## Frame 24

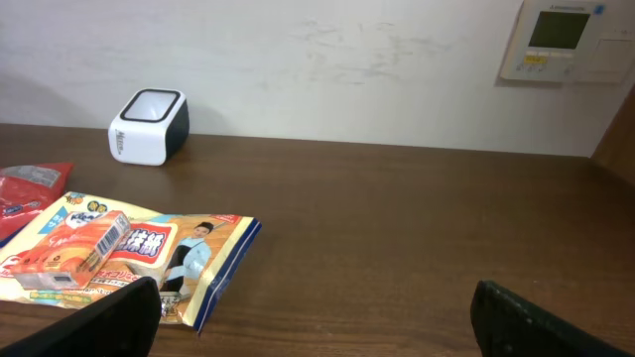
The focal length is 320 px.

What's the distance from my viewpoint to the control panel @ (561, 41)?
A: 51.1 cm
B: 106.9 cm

A

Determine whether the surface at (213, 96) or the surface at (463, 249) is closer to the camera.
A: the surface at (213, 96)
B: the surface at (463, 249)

B

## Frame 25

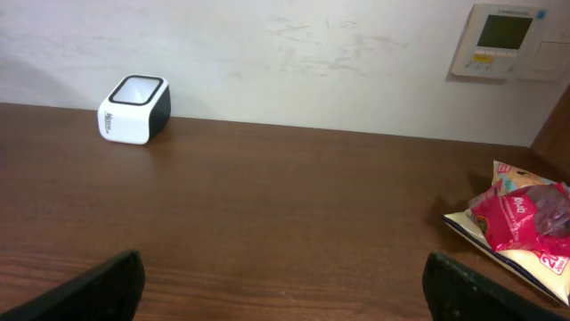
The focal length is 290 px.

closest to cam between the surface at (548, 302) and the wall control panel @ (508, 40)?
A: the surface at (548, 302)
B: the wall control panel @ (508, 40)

A

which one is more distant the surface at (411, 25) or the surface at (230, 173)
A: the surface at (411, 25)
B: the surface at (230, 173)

A

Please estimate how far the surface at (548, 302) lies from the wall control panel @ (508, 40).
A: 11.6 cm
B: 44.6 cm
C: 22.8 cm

B

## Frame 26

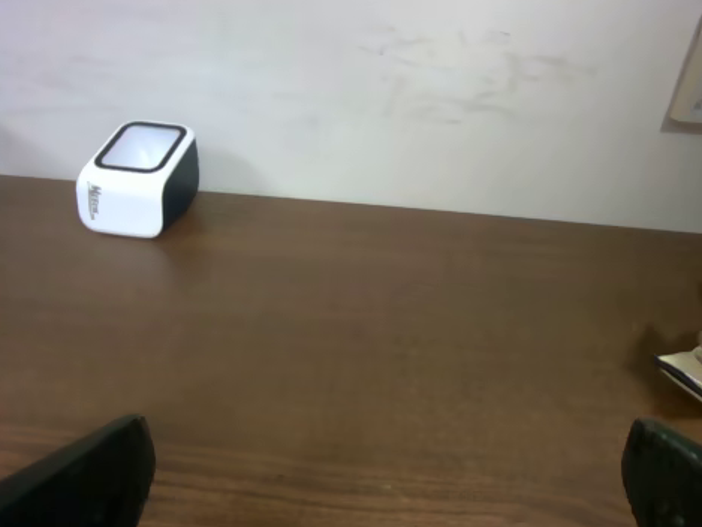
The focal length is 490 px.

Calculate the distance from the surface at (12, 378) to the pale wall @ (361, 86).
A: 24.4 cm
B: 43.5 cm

B

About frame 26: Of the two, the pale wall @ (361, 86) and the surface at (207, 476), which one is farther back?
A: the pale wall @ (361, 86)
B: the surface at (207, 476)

A

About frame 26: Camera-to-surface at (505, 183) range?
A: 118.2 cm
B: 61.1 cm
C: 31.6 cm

B

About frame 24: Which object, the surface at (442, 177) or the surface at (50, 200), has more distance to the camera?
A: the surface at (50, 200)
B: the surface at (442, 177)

B

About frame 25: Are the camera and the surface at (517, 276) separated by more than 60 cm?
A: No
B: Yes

A

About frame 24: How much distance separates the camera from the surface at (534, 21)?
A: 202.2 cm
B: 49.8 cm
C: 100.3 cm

B

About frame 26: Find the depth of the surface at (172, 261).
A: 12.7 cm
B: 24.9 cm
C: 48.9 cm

C

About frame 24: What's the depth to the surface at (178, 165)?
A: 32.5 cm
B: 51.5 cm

B

